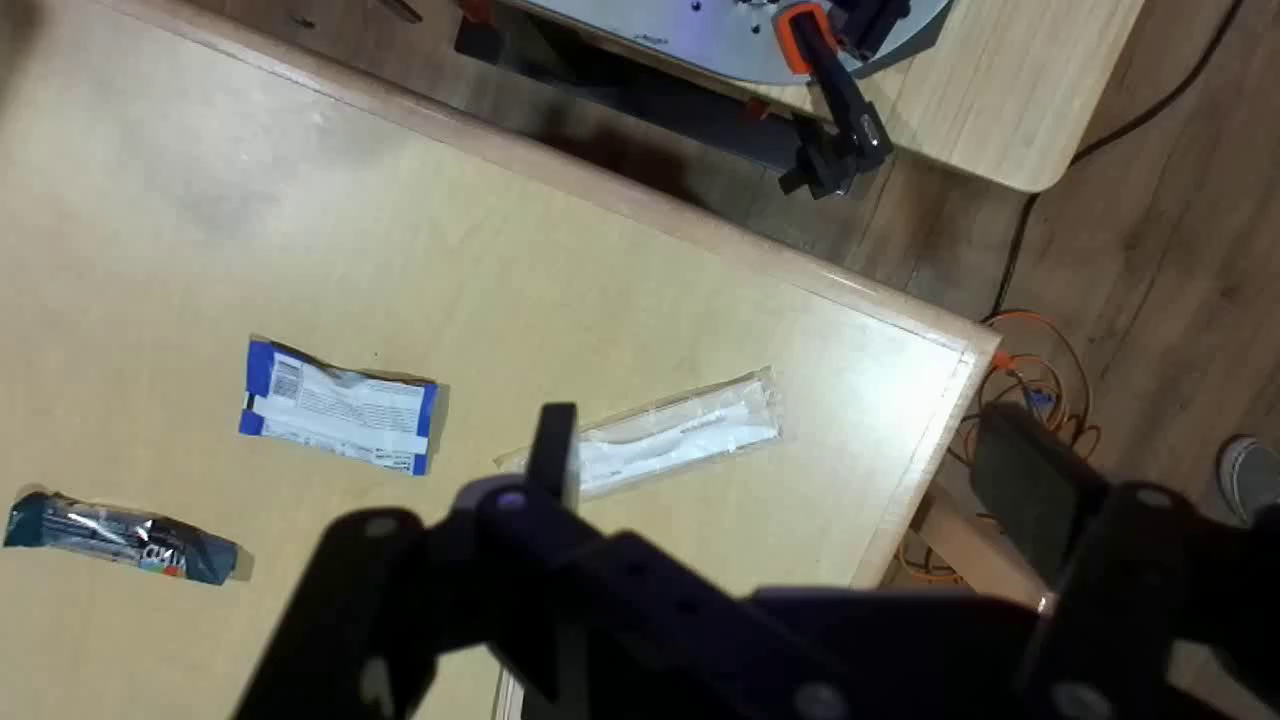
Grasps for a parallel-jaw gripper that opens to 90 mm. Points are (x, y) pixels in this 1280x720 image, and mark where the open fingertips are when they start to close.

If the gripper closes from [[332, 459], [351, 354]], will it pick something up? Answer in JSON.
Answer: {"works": true}

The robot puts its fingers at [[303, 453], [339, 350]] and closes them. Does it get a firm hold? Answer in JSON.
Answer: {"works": true}

